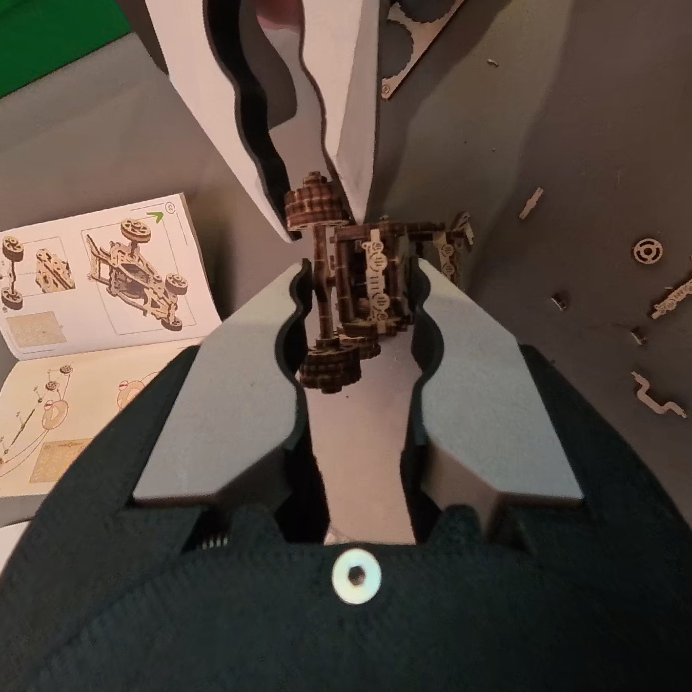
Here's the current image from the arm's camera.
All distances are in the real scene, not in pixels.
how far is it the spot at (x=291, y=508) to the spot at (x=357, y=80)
228mm

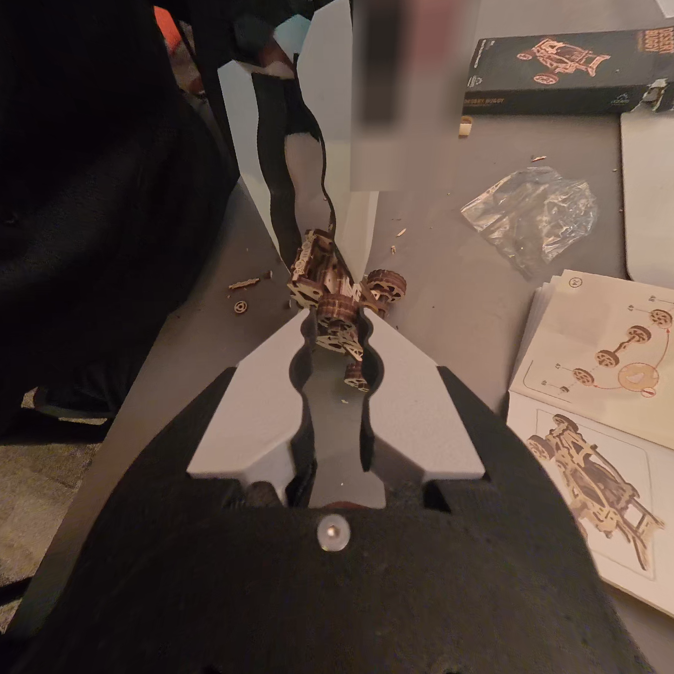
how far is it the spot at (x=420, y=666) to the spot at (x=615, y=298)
217mm

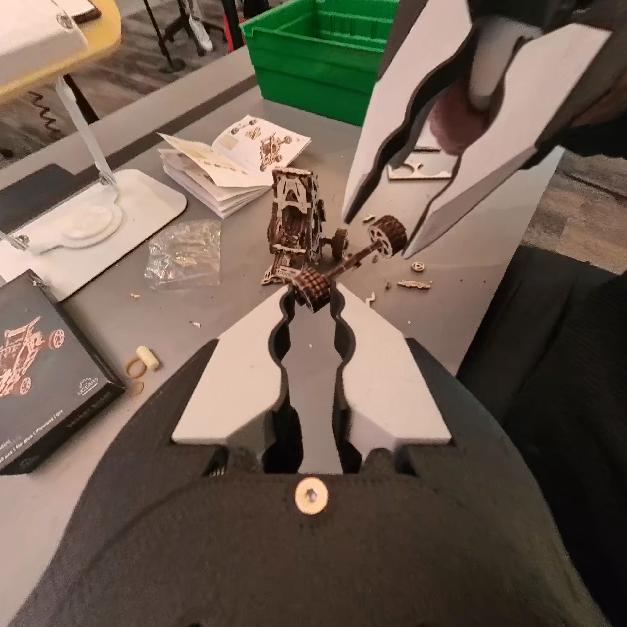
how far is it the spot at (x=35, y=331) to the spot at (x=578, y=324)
479mm

